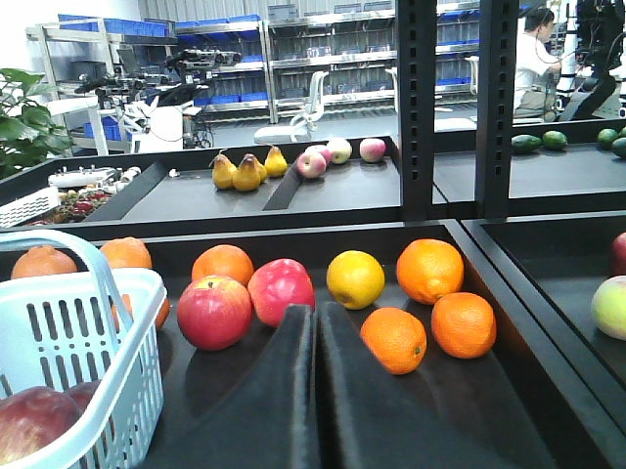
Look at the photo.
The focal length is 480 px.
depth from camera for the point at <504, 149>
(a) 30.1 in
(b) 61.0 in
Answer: a
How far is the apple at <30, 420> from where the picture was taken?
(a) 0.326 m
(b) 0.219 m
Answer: a
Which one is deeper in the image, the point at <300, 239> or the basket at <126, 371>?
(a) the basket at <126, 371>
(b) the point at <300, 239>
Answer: b
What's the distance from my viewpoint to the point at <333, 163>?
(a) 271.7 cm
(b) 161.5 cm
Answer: b
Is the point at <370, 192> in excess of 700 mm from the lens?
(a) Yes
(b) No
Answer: a
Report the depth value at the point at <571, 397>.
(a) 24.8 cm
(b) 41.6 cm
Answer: b
